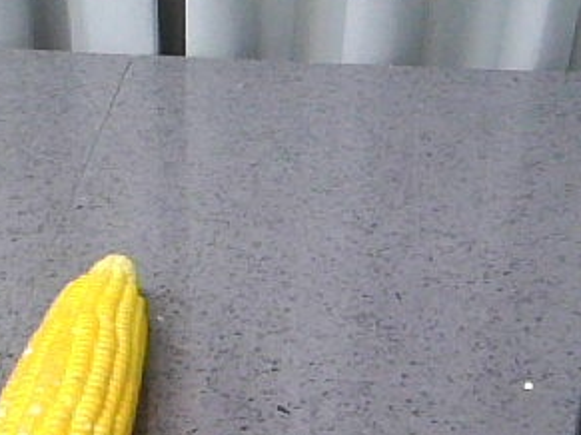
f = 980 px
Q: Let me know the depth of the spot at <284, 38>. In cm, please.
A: about 72 cm
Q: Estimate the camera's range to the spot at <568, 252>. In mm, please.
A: about 516 mm
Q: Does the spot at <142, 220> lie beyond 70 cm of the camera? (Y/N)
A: N
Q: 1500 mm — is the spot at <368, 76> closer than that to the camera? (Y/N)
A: Y
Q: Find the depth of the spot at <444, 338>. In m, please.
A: about 0.45 m
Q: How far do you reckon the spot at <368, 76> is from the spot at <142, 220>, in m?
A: about 0.24 m
